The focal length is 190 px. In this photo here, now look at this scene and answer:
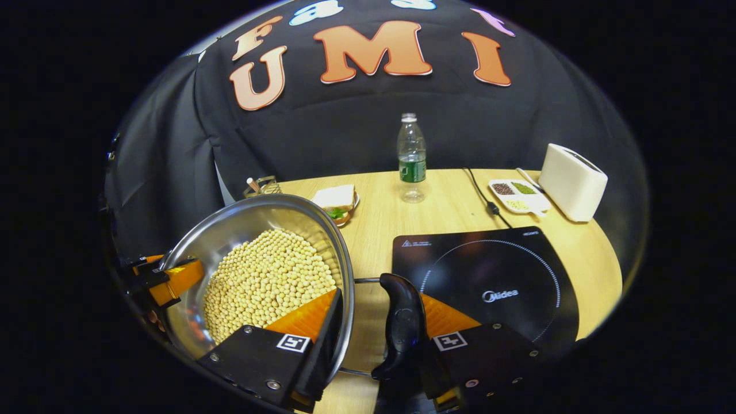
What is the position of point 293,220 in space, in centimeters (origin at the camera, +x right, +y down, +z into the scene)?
(-8.8, 1.1, 19.9)

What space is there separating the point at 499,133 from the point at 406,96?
0.37 metres

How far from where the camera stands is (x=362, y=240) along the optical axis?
32.7 cm

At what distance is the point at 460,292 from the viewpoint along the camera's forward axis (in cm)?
17.3

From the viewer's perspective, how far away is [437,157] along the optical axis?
599 mm

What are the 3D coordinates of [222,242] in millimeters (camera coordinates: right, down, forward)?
(-214, 51, 198)

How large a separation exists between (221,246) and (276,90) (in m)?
0.58

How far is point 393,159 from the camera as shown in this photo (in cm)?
62.4

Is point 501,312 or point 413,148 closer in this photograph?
point 501,312

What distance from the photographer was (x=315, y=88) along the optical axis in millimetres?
449

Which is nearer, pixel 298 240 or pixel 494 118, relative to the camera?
pixel 298 240

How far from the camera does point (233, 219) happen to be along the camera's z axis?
0.673 feet

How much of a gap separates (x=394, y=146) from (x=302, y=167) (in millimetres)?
364

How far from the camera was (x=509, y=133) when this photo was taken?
1.531 ft

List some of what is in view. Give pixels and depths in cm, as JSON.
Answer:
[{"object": "induction cooktop", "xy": [488, 276], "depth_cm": 18.1}, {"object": "pot", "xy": [230, 229], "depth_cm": 20.5}, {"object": "table", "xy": [443, 207], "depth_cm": 37.6}]

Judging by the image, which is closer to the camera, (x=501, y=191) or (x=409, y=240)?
(x=409, y=240)

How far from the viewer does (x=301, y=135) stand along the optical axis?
58.2cm

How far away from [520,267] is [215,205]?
1.04m
